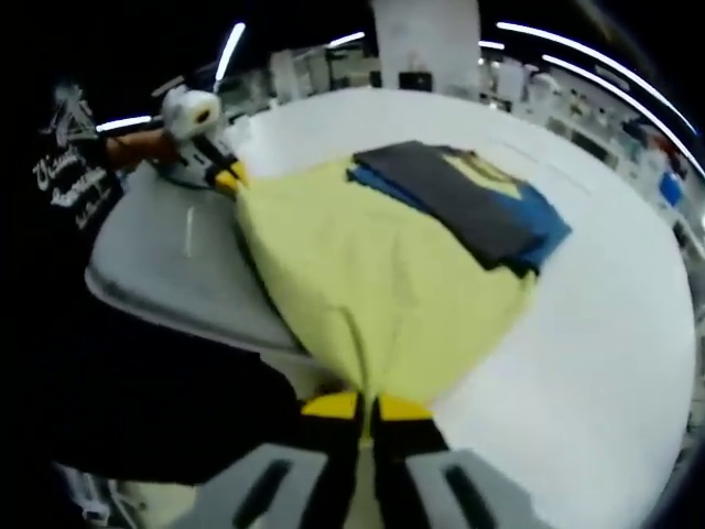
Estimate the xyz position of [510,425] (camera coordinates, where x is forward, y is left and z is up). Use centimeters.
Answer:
(11.5, -10.4, -9.8)

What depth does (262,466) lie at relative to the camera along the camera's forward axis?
4.6cm

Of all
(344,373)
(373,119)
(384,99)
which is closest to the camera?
(344,373)

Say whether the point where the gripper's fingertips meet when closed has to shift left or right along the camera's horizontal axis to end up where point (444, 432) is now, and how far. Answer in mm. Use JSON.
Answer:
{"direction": "right", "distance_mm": 43}

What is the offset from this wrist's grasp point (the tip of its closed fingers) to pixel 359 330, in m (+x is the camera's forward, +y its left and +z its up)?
(0.006, 0.012, 0.029)

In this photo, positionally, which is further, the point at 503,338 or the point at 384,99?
the point at 384,99

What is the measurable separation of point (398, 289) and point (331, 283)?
4.9 cm

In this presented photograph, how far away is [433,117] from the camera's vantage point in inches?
21.97

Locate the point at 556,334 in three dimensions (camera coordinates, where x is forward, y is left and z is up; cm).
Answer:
(14.7, -17.2, -4.3)

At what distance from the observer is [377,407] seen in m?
0.100

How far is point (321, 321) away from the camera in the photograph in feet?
0.458

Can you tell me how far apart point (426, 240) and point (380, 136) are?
0.387m

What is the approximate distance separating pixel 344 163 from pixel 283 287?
0.869 feet

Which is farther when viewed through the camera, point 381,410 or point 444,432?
point 444,432

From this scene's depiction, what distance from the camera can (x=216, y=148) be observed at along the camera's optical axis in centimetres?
23.8

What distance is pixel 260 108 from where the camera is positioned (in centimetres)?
367.5

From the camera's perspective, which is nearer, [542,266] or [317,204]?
[542,266]

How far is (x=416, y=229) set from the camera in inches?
8.38

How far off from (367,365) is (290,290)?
0.247 ft

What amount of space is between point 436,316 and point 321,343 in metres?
0.078

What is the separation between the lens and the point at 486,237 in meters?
0.200

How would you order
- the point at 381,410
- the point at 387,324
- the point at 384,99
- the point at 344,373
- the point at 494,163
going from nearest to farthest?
the point at 381,410
the point at 344,373
the point at 387,324
the point at 494,163
the point at 384,99

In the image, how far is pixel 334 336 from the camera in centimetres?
13.3

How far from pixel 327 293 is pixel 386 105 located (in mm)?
941

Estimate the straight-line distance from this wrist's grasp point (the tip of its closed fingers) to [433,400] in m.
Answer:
0.039

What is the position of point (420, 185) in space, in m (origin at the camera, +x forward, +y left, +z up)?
(0.269, -0.075, 0.128)

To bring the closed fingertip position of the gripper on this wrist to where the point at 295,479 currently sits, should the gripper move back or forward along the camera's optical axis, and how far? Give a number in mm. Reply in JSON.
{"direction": "back", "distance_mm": 84}
